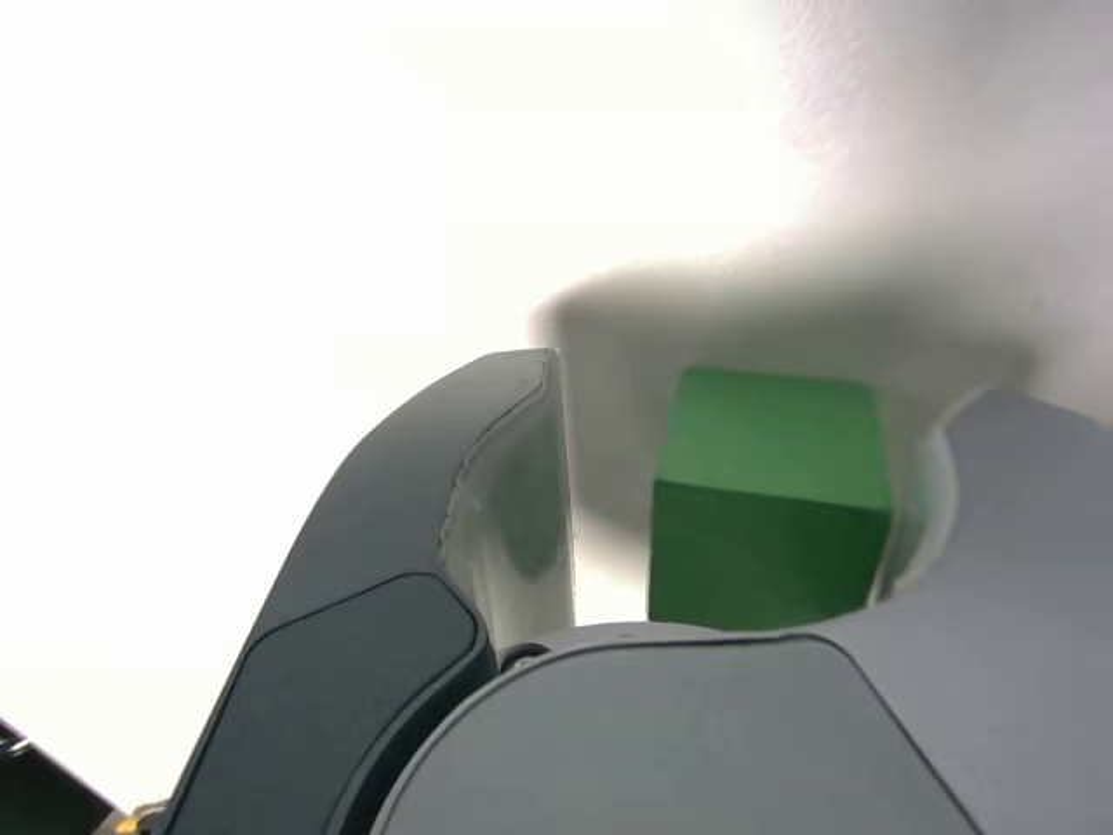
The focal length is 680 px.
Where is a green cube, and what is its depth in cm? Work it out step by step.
Location: (771, 491)
Opposite edges: (654, 493), (889, 515)
Apparent size = sqrt((889 - 654)^2 + (515 - 493)^2) = 236 px
Physical size ≈ 3.6 cm
Distance = focal length * physical size / apparent size = 680 * 3.6 / 236 = 10.4 cm
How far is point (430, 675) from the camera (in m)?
0.065
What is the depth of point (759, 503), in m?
0.109
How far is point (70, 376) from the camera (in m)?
0.211
